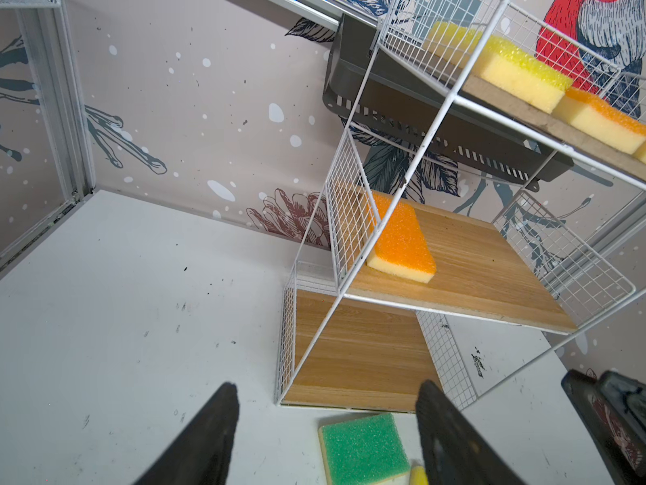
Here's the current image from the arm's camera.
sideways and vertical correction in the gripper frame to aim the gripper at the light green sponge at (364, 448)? Right by 0.055 m; down by 0.319 m.
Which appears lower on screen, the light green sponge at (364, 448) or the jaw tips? The light green sponge at (364, 448).
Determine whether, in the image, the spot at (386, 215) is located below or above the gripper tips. Above.
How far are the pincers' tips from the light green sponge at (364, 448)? 0.356 m.
